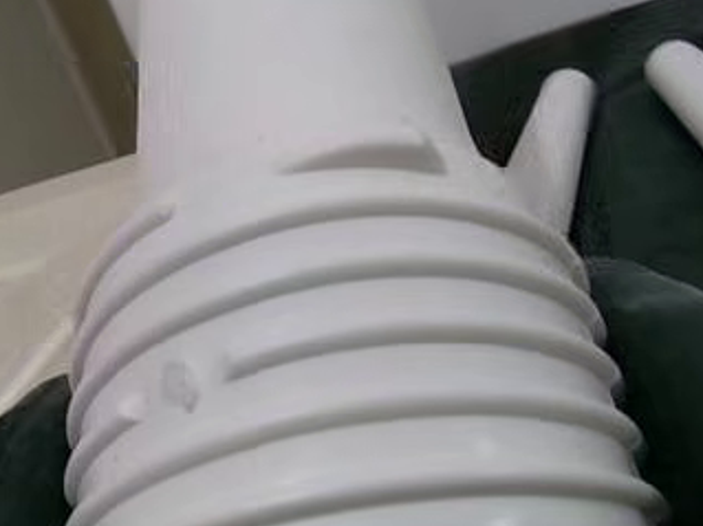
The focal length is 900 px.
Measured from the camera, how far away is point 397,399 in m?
0.056

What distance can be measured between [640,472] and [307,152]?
1.35 inches

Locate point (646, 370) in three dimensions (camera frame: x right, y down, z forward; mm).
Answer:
(23, 8, 71)

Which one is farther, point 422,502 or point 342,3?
point 342,3

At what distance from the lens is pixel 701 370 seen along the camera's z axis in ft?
0.223

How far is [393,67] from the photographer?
81 mm

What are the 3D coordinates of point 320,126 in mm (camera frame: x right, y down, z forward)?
(-3, -11, 71)

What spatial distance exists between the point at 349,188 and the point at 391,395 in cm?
1.6

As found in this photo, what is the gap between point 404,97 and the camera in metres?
0.078

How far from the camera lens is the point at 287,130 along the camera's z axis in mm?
72

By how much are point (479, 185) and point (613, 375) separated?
0.056ft

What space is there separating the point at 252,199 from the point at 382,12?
0.031 metres

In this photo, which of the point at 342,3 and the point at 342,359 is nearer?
the point at 342,359

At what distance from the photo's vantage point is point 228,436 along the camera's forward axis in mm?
55

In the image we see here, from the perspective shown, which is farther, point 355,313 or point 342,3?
point 342,3

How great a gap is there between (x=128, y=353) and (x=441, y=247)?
0.077ft

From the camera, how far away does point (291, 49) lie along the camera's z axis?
0.262ft

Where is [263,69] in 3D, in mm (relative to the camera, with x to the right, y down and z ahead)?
(-8, -17, 78)

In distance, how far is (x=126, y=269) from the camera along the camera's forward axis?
0.219 feet

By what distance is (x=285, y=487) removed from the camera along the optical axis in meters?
0.053

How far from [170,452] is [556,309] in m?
0.030
